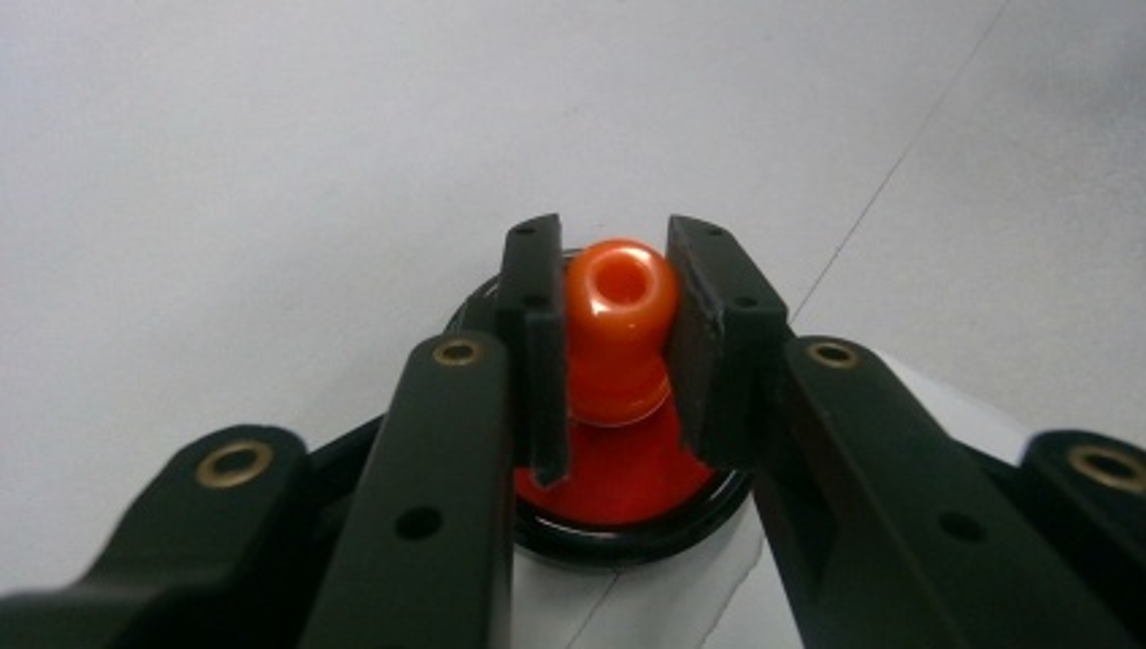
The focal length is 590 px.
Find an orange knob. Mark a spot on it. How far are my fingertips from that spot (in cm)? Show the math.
Where the fingertips would meet: at (599, 299), depth ≈ 10.8 cm
Orange knob: at (617, 277), depth ≈ 9.6 cm
Forward = object depth - fingertip depth = 9.6 - 10.8 = -1.2 cm
Right of the fingertips ≈ 0.3 cm
Down from the fingertips ≈ -0.3 cm
Distance = √(forward² + right² + down²) = √((-1.2)² + 0.3² + (-0.3)²) = 1.3 cm
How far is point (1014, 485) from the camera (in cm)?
6.0
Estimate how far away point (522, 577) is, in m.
0.109
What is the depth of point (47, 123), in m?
0.160
